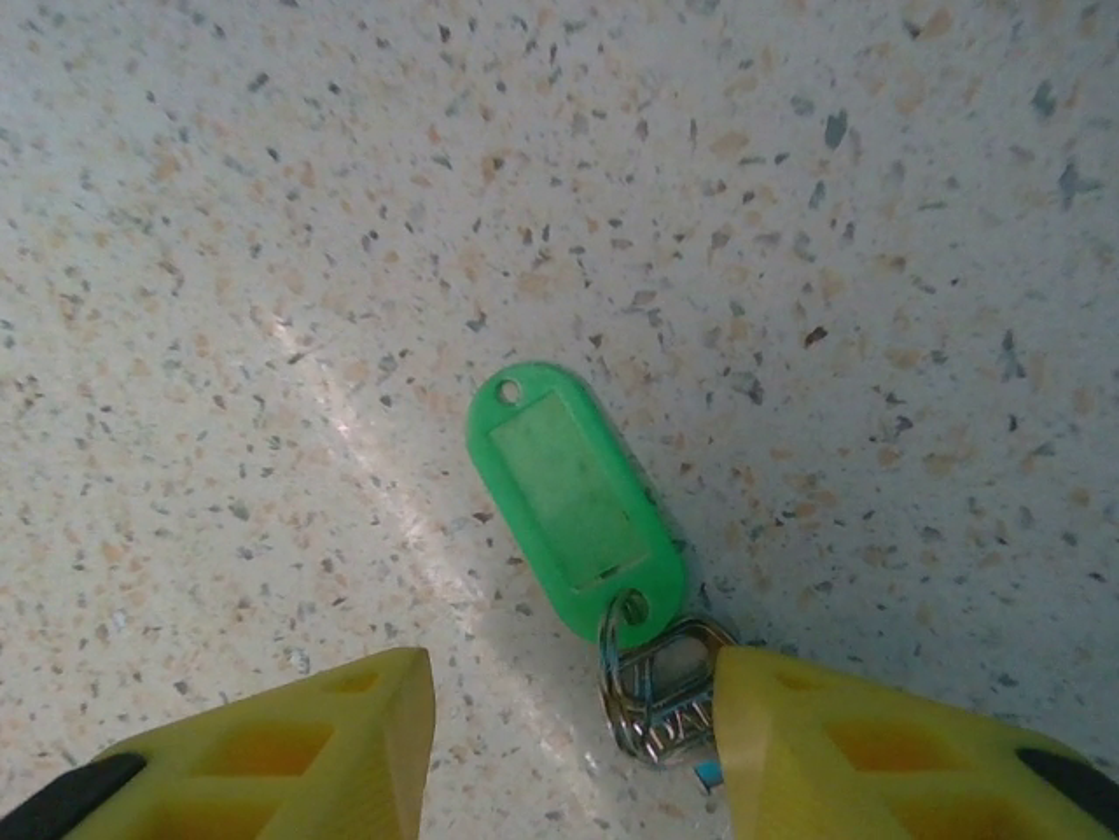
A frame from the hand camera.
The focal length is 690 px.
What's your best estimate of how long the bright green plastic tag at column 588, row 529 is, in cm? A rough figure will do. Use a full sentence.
Physically, the bright green plastic tag at column 588, row 529 is about 5 centimetres in length.
